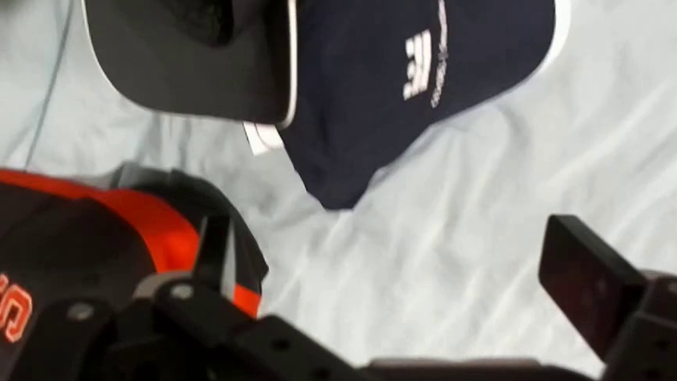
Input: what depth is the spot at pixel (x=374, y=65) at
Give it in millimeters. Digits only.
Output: 354
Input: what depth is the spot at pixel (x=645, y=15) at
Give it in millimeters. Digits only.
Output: 451
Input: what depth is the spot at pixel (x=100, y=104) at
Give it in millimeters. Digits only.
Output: 376
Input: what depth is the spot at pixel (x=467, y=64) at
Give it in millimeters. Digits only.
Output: 404
